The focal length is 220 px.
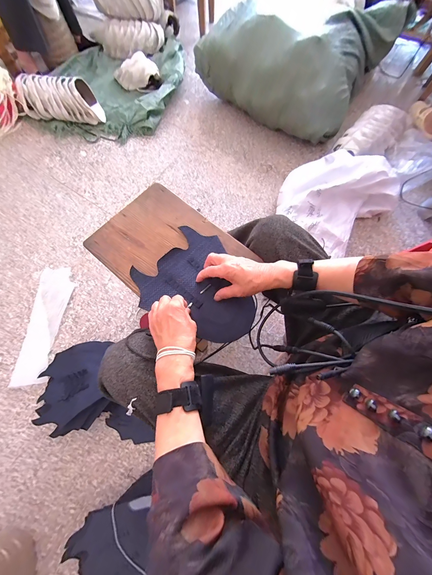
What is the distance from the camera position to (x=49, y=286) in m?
0.855

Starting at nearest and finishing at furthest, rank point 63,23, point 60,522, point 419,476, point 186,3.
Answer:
point 419,476
point 60,522
point 63,23
point 186,3

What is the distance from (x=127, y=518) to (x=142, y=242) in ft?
2.290

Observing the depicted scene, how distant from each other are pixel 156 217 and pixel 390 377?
488mm

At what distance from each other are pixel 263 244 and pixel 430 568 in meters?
0.409

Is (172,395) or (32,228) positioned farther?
(32,228)

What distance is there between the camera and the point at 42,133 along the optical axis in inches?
44.11

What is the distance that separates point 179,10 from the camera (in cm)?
165.9

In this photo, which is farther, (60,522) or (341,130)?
(341,130)

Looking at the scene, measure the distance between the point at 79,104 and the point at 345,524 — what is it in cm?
157.1

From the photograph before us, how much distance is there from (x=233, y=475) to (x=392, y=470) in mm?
242

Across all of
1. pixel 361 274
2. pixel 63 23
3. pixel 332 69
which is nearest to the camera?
pixel 361 274

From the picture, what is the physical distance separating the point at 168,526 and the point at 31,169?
4.646ft

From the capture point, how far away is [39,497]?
0.649 metres

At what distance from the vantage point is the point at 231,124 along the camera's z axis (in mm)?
1147

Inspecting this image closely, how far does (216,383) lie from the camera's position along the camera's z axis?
15.34 inches

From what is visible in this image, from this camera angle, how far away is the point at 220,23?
1017 millimetres

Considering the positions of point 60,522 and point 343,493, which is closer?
point 343,493

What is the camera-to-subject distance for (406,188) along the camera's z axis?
1022mm

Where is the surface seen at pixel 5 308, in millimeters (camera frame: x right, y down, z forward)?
(-784, 77, 834)

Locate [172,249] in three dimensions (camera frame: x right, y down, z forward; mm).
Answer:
(-92, -81, 477)

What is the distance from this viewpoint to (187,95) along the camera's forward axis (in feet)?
4.033

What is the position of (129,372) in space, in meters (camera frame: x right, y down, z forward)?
(-0.137, 0.135, 0.354)
